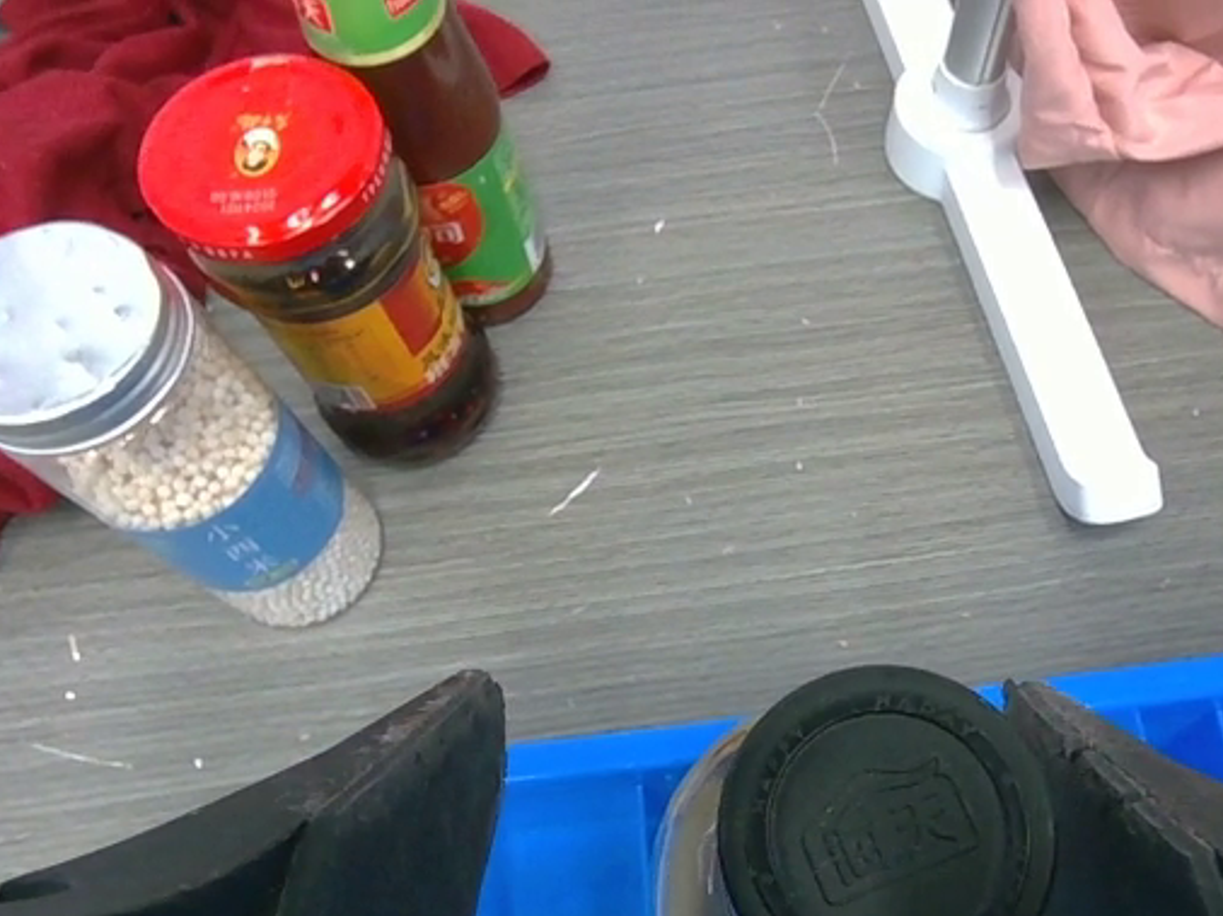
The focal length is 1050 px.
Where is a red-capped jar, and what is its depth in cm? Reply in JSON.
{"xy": [279, 189], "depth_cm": 27.1}
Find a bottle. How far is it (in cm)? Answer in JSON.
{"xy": [436, 66], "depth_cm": 30.8}
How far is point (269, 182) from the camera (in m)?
0.272
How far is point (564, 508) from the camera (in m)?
0.386
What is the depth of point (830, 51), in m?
0.461
